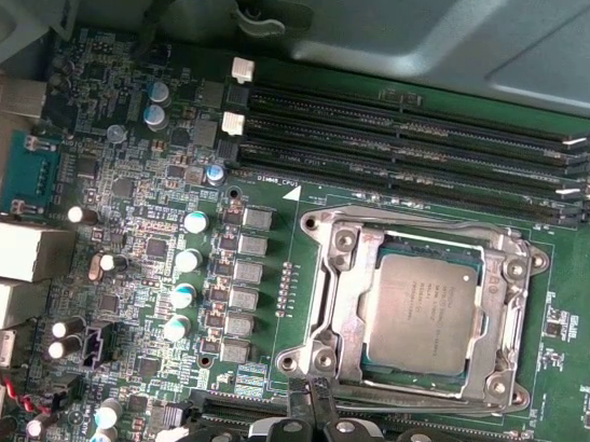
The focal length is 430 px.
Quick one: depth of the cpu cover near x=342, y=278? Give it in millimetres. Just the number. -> 165
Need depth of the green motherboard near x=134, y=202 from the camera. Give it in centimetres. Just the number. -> 16.5
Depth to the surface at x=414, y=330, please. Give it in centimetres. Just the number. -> 16.5
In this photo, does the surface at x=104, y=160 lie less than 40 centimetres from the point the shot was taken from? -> Yes.
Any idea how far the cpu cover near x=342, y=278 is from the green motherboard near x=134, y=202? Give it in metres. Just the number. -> 0.086
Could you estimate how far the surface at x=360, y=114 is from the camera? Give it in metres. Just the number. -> 0.173
